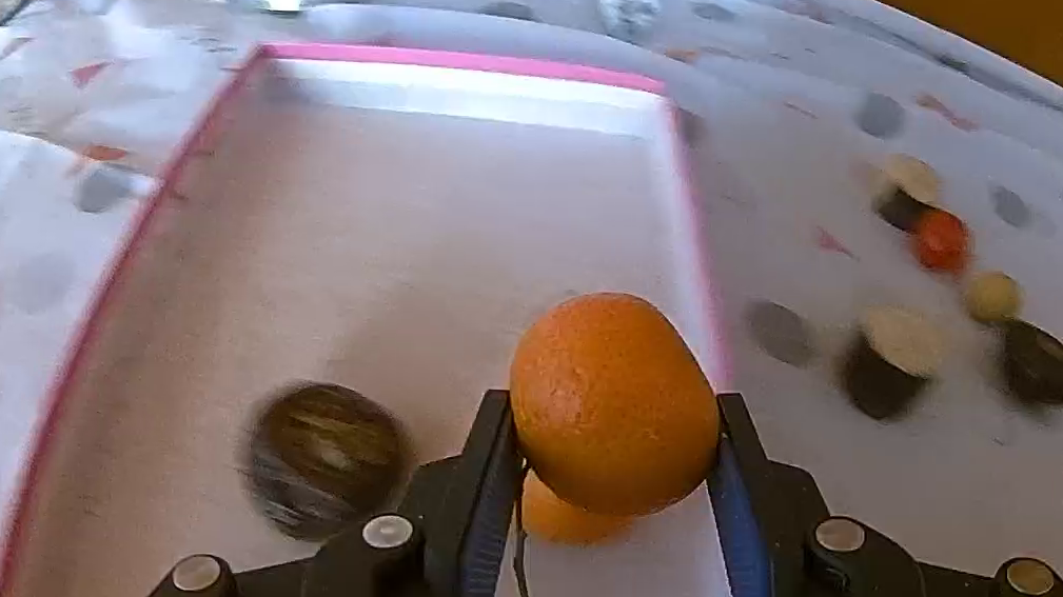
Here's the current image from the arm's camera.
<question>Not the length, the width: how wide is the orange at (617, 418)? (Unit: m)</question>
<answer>Probably around 0.033 meters.</answer>
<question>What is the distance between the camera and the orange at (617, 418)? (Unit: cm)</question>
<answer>The depth is 10.1 centimeters.</answer>
